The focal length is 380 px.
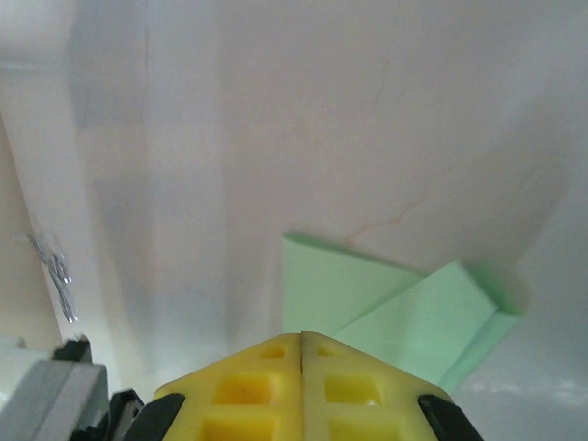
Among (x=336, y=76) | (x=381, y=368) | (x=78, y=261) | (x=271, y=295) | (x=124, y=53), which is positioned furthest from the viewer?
(x=78, y=261)

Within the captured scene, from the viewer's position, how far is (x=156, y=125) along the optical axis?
21.9 centimetres

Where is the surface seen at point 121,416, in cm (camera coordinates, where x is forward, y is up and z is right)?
(18.5, -9.6, -8.4)

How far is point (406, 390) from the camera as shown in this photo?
6.5 centimetres

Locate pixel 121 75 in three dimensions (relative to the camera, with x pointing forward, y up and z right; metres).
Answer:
(0.242, 0.093, -0.111)

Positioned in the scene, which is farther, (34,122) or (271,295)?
(34,122)

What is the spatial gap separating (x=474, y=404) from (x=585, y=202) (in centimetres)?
6.3

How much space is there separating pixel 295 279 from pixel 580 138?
4.11 inches

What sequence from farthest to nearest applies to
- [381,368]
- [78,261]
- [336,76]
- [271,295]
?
[78,261] > [271,295] > [336,76] > [381,368]

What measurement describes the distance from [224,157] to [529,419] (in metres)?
0.144

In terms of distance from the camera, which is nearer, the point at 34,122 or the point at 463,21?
the point at 463,21

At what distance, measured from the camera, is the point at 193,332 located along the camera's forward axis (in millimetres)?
238

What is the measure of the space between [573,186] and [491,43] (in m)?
0.036

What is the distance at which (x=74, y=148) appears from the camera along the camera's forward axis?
35.6 cm

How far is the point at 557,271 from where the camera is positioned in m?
0.084

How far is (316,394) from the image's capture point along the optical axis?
6.4cm

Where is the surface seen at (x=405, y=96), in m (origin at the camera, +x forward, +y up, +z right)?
(0.103, 0.034, 0.030)

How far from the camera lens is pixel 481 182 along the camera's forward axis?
0.093m

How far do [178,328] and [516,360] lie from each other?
0.698ft

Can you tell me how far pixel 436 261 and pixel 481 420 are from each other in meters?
0.046

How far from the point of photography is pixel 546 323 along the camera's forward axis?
0.088 metres

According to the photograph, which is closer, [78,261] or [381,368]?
[381,368]

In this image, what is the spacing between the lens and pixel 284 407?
60mm
